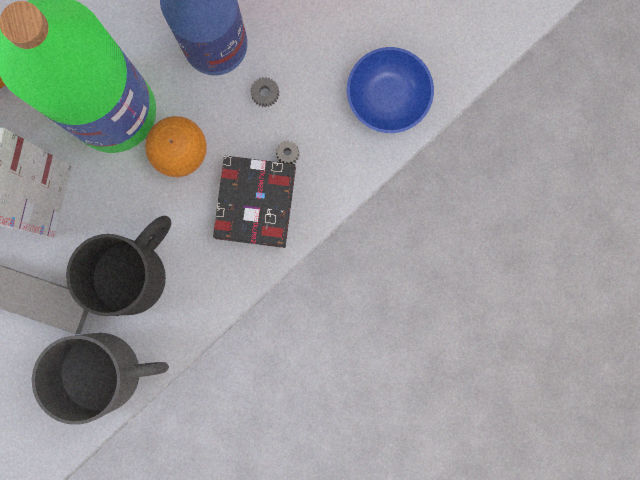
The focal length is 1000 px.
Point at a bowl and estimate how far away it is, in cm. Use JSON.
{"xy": [390, 90], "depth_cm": 100.4}
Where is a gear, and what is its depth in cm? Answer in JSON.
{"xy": [264, 85], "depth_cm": 99.5}
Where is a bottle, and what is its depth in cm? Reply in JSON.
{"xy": [74, 73], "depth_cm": 75.2}
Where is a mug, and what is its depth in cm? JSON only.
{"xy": [118, 272], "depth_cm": 99.2}
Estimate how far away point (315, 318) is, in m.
1.726
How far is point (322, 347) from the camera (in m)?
1.723
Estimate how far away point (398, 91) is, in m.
1.004
